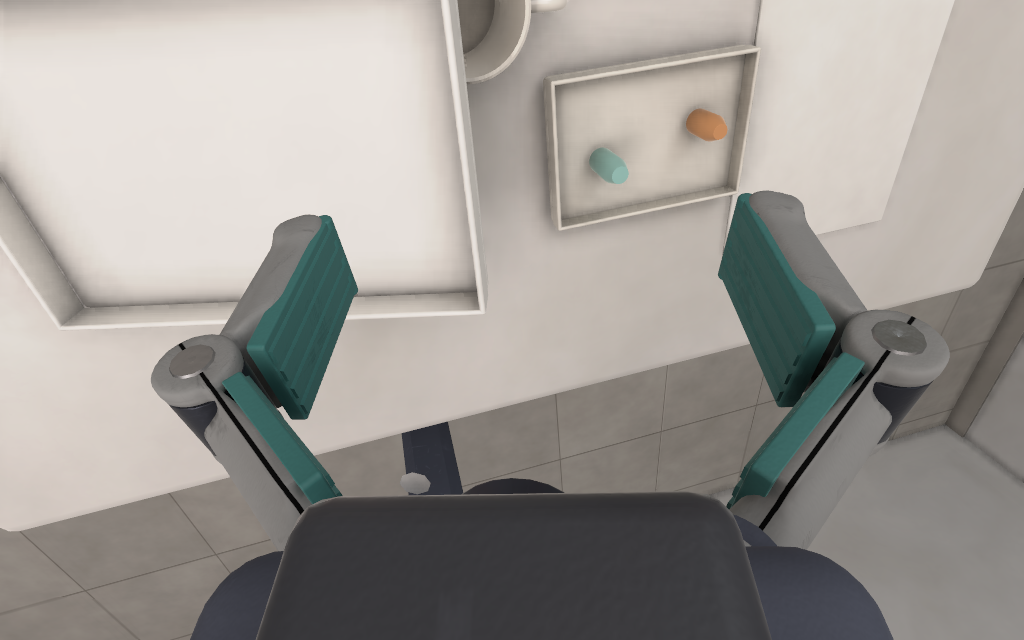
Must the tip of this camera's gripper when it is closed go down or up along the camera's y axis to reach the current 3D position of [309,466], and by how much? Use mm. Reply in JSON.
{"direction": "down", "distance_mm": 42}

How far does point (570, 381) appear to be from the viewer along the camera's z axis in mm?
686

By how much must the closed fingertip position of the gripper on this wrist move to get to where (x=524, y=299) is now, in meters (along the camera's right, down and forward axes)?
(0.009, -0.003, 0.462)

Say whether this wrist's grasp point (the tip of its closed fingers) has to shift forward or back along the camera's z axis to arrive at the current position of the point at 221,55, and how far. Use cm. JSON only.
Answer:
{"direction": "forward", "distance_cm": 20.8}

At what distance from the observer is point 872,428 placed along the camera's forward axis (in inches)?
3.38

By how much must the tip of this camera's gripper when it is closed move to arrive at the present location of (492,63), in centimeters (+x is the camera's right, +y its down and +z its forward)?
(-1.9, -16.7, 25.0)

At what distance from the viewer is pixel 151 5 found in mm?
328

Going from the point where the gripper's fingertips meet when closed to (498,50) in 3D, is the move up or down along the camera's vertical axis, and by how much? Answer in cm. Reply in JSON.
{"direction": "up", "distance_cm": 18.1}

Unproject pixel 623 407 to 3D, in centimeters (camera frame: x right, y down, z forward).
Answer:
(39.2, 30.8, 186.3)

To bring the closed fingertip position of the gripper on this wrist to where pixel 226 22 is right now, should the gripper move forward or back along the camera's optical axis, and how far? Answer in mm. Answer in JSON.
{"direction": "forward", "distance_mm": 197}

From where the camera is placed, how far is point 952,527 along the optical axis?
2.095 m

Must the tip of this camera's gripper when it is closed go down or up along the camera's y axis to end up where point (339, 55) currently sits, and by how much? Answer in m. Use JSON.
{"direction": "up", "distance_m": 0.151}

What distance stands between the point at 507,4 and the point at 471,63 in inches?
1.90

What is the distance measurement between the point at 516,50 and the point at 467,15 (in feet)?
0.289

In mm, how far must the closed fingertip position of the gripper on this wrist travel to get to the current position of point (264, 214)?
341

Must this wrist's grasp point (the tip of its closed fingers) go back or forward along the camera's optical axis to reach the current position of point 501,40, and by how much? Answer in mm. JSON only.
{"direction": "forward", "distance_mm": 263}

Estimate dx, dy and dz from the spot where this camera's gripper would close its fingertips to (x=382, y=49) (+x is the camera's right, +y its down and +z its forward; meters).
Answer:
(-0.088, -0.153, 0.203)

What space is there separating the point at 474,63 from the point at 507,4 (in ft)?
0.155

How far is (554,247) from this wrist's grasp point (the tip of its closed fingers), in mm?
440

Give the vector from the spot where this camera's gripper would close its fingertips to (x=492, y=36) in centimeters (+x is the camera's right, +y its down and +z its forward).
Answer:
(-2.1, -20.5, 28.5)
